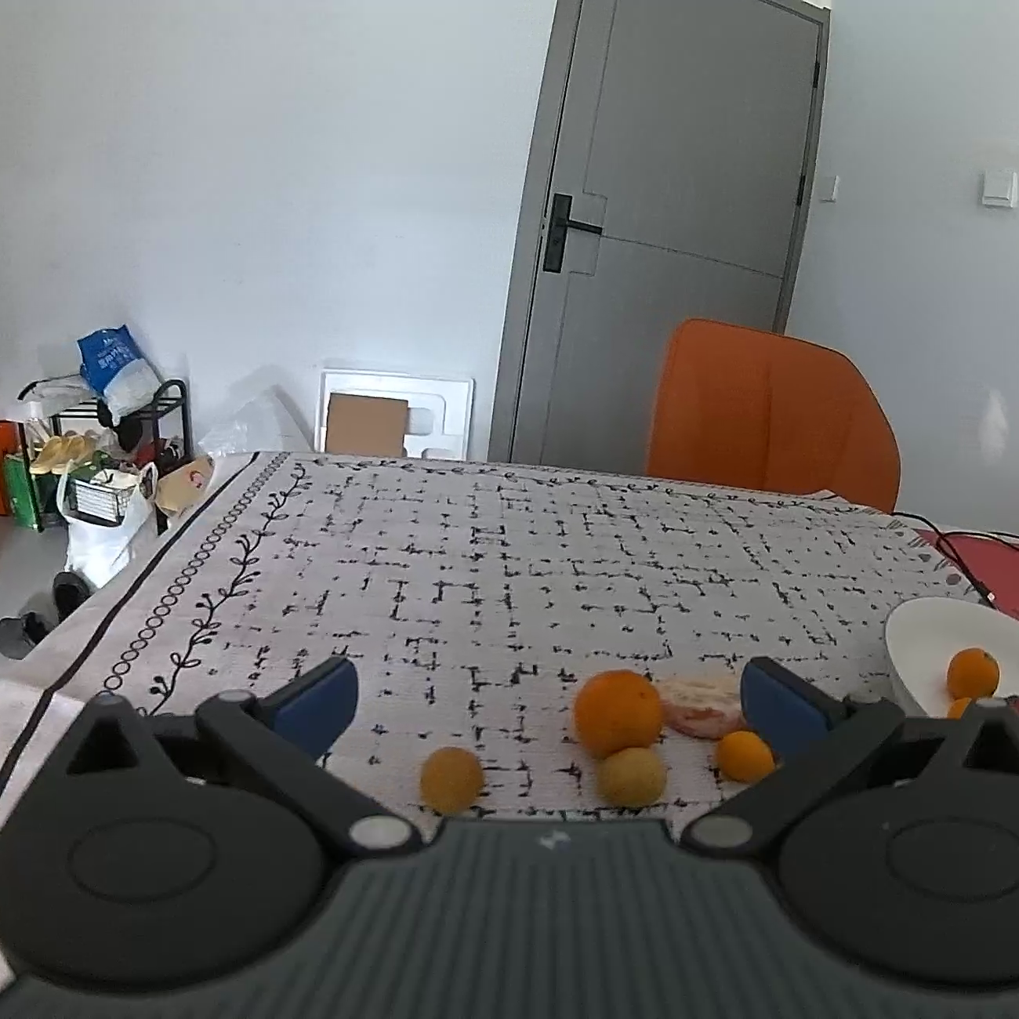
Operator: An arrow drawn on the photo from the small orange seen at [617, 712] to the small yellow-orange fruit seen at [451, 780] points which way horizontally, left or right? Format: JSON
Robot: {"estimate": "left"}
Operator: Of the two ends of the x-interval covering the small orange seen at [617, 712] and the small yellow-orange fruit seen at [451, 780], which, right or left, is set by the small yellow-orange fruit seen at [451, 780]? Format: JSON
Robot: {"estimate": "left"}
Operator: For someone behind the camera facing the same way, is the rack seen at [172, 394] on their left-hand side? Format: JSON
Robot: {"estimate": "yes"}
